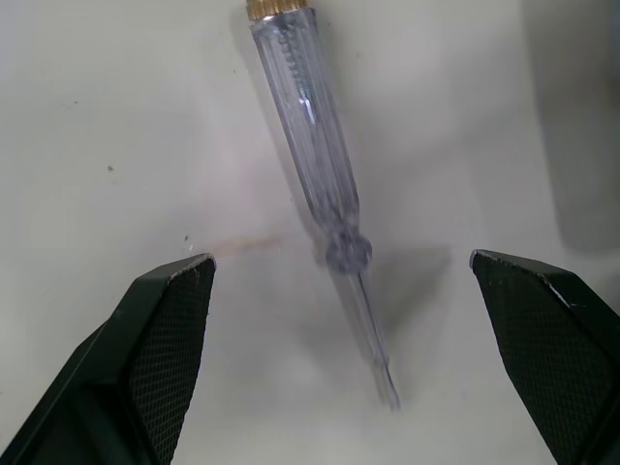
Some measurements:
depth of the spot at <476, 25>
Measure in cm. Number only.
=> 8.7
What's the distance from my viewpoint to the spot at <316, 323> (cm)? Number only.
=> 11.5
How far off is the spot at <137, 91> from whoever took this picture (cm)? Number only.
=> 9.2
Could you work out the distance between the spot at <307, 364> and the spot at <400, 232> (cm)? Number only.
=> 5.1
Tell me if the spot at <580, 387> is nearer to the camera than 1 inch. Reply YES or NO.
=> NO.
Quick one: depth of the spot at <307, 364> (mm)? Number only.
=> 119
